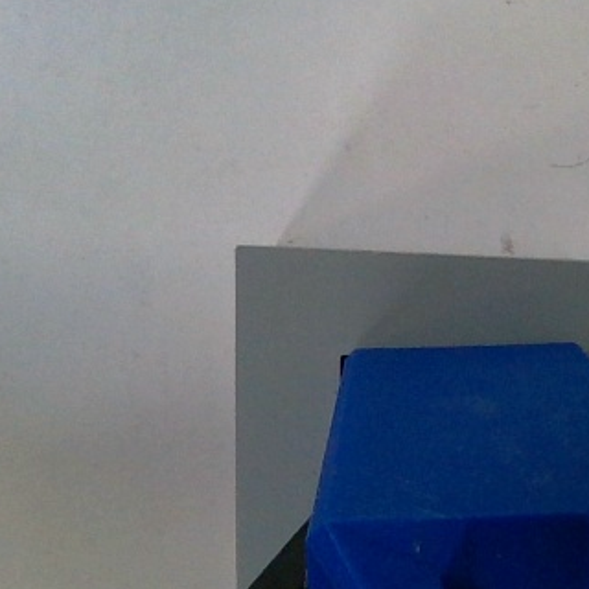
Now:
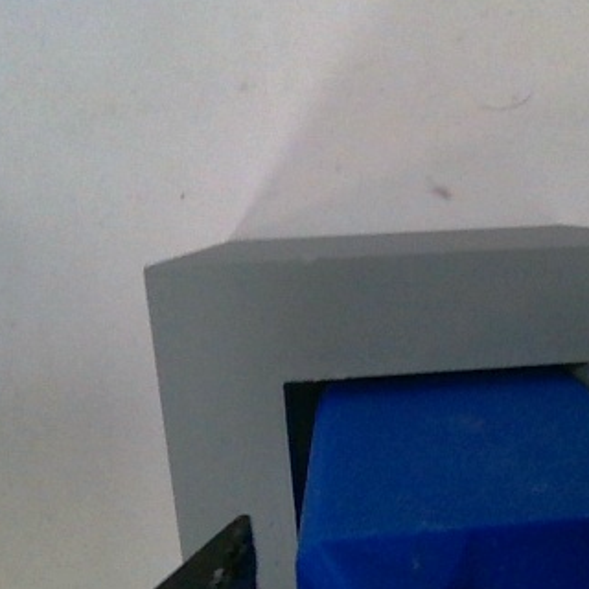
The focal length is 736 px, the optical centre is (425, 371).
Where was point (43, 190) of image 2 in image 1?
[167, 236]
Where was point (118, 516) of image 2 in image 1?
[219, 525]
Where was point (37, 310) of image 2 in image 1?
[157, 340]
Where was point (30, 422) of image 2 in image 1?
[145, 439]
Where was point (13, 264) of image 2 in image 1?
[138, 299]
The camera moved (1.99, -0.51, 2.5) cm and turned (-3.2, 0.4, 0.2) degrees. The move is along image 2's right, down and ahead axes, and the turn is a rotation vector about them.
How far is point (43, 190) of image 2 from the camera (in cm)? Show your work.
Match in image 1: (167, 236)
Lens distortion: small
Without the rotation = (167, 236) rotated by (3.2, -0.4, -0.2) degrees = (158, 194)
Shift in x = 158 - 43 = 115 px
Pixels from centre = 158 - 425 = -267 px
Depth = (focal length * move right - pixels from centre * move ahead) / shift = (736 * 1.99 - (-267) * 2.5) / 115 = (1464.64 - (-667.5)) / 115 = 2132.14 / 115 = 18.5 cm
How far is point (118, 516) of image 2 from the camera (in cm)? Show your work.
Match in image 1: (219, 525)
Lens distortion: small
Without the rotation = (219, 525) rotated by (3.2, -0.4, -0.2) degrees = (216, 484)
Shift in x = 216 - 118 = 98 px
Pixels from centre = 216 - 425 = -209 px
Depth = (focal length * move right - pixels from centre * move ahead) / shift = (736 * 1.99 - (-209) * 2.5) / 98 = (1464.64 - (-522.5)) / 98 = 1987.14 / 98 = 20.3 cm
